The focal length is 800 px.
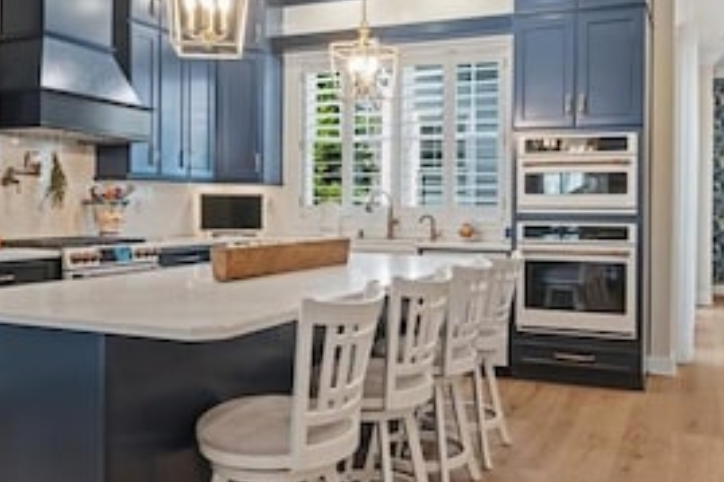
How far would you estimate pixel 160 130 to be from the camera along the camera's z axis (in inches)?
231

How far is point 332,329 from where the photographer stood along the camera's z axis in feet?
6.87

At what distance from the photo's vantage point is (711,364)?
6226mm

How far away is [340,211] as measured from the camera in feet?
21.8

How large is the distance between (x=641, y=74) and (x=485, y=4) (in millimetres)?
1464

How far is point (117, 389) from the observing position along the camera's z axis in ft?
6.60

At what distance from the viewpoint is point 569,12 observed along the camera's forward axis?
5345mm

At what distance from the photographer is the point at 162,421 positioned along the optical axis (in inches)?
86.7

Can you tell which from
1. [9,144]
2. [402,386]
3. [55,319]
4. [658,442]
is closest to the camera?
[55,319]

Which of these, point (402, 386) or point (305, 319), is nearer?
point (305, 319)

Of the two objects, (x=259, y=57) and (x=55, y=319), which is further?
(x=259, y=57)

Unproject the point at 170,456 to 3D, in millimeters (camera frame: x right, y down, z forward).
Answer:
(-529, 591, 2240)

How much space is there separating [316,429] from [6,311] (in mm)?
867

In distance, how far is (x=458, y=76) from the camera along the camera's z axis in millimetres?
6194

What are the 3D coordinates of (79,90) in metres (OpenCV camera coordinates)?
(-1.73, -0.93, 4.85)

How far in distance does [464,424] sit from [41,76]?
3086 millimetres

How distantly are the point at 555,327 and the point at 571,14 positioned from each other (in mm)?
2123

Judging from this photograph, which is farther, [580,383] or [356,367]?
[580,383]

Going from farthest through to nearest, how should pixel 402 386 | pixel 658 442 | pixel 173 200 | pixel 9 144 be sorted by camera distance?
pixel 173 200 > pixel 9 144 > pixel 658 442 > pixel 402 386

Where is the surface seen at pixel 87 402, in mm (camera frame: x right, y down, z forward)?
(-680, 396, 1999)

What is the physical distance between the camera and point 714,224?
35.5ft

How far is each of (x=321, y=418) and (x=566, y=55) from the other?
3988 mm

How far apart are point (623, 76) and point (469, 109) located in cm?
130
